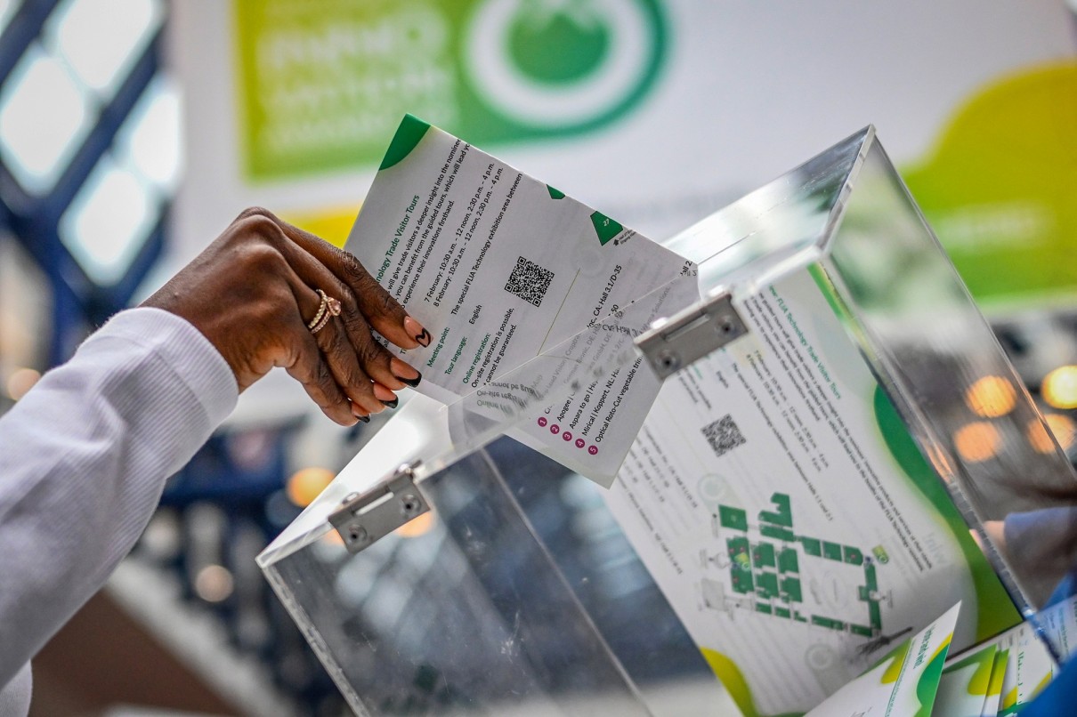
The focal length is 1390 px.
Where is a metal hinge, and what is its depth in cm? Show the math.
Location: (691, 334)
Edges: (645, 358), (736, 312)
Apparent span = √((736 - 645)² + (358 - 312)²) = 102 px
Actual span ≈ 5.0 cm
Depth = focal length · actual span / apparent span = 1390 · 5.0 / 102 = 68.1 cm
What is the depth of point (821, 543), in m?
0.740
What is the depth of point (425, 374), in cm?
75.6
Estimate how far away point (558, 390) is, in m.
0.710
